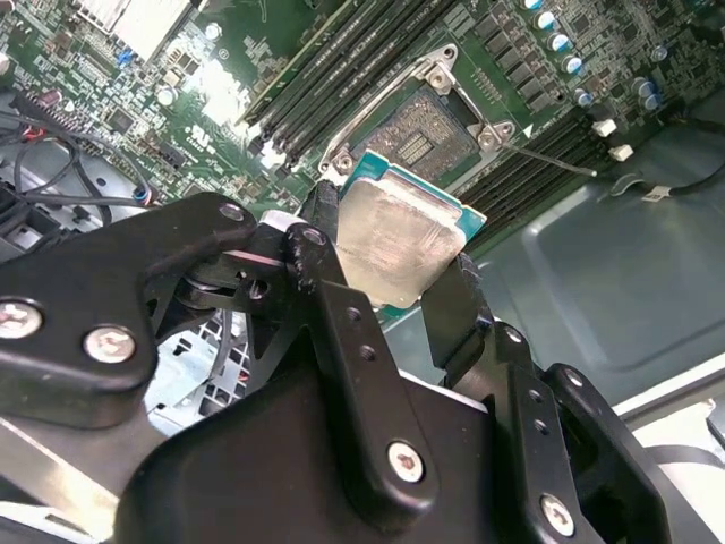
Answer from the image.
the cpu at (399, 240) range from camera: 14.5 centimetres
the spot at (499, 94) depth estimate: 24.9 centimetres
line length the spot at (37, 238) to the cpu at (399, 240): 21.6 centimetres
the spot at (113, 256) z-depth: 7.5 centimetres
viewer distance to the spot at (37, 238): 24.6 centimetres
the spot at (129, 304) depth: 6.8 centimetres
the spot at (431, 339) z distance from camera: 14.2 centimetres
